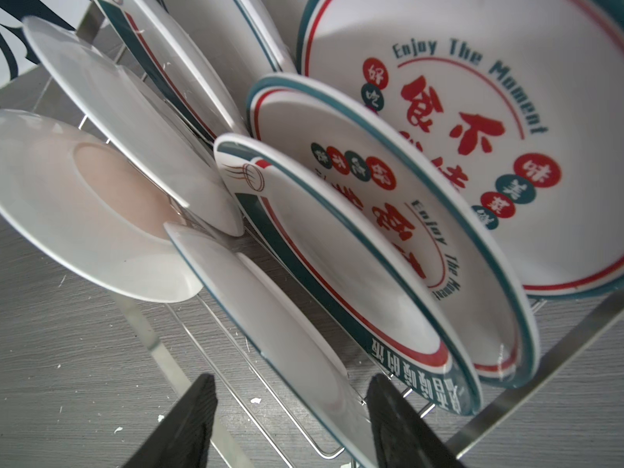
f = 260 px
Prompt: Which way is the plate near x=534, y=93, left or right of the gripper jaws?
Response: right

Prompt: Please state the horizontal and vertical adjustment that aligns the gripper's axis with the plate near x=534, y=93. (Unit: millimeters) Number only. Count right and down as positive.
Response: 99, -89

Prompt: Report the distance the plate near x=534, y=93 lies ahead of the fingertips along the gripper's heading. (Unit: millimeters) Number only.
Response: 56

